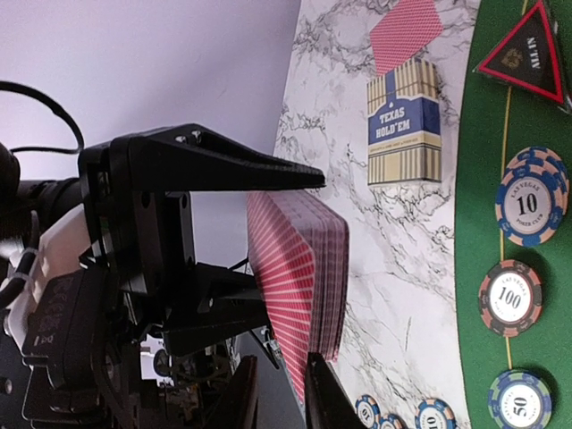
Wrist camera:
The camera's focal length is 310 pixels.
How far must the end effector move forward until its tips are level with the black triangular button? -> 2.9 inches.
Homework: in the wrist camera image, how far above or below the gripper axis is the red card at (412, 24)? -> Up: 5.4 inches.
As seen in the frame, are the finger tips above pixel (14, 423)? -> Yes.
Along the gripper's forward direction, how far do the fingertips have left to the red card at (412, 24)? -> 7.6 inches.
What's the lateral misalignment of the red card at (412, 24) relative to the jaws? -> Right: 4.4 inches.
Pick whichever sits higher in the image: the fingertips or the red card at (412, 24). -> The red card at (412, 24).
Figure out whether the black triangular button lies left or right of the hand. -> Right.
